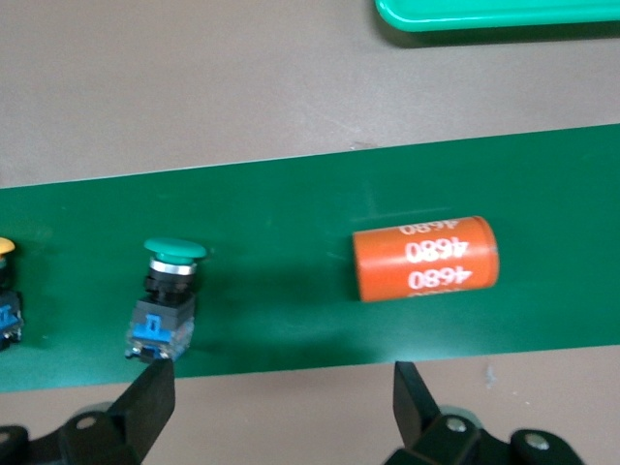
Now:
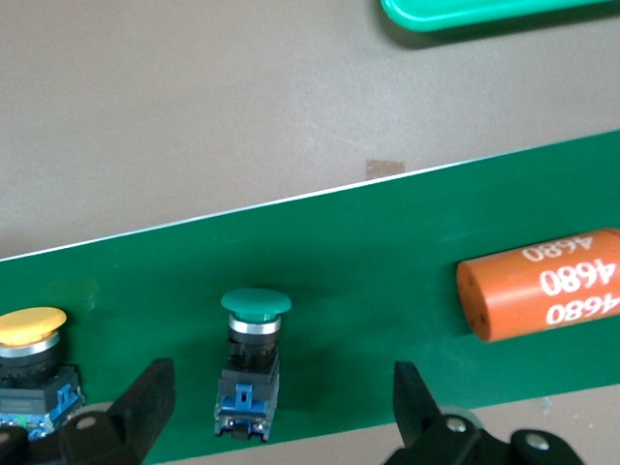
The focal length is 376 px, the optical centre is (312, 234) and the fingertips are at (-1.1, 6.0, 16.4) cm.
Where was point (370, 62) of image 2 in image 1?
[362, 55]
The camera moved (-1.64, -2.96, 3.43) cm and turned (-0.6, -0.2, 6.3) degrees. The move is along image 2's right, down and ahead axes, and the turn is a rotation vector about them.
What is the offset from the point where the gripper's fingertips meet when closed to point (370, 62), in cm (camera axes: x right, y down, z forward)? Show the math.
Match in image 1: (362, 55)
Lens distortion: small
Without the rotation = (362, 55) rotated by (0.6, 0.2, -6.3) degrees = (343, 46)
Disparity in x = 343 - 370 = -27 px
Pixels from centre = 343 - 312 = 31 px
Depth = (focal length · move right - pixels from centre · move ahead) / disparity = (376 · (-1.64) - 31 · 3.43) / (-27) = (-616.64 - 106.33) / (-27) = -722.97 / (-27) = 26.8 cm
Right of the camera = (x - centre x) · depth / focal length = (370 - 312) · 26.8 / 376 = 4.1 cm
Down from the camera = (y - centre y) · depth / focal length = (62 - 234) · 26.8 / 376 = -12.3 cm
Offset = (right, down, depth) - fingertips = (4.1, -12.3, 26.8) - (-1.1, 6.0, 16.4) = (5.2, -18.3, 10.4) cm
Would closing now pinch that exact spot? no
